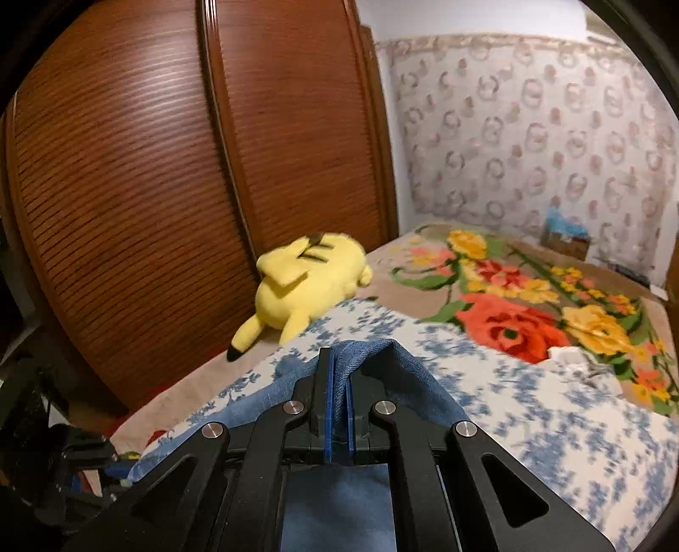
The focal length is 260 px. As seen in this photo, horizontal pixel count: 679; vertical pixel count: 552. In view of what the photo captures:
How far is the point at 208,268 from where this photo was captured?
75.7cm

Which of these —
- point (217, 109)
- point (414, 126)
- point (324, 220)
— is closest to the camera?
point (217, 109)

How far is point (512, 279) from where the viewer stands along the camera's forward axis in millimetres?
853

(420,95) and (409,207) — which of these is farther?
(409,207)

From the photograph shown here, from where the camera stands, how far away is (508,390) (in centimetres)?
25.5

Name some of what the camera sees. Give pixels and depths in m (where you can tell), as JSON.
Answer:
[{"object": "pants", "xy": [395, 373]}, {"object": "flowered blanket", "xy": [521, 305], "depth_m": 0.721}, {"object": "brown louvred wardrobe", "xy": [147, 170], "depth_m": 0.527}]

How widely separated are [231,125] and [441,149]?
1575 mm

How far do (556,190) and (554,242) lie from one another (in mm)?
378

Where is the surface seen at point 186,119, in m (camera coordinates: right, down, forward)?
(-0.421, -0.476, 0.545)

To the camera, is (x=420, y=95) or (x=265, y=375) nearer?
(x=265, y=375)

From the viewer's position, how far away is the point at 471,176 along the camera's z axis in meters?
1.606

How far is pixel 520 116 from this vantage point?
1.114m

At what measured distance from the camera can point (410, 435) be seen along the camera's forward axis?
0.067 m

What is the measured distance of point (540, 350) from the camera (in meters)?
0.554

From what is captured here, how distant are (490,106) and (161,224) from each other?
1.892 m

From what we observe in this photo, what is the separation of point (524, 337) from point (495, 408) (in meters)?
0.499

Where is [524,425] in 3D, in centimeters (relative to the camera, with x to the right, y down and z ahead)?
(20.4, 14.7, 21.2)

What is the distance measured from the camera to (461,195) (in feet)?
5.710
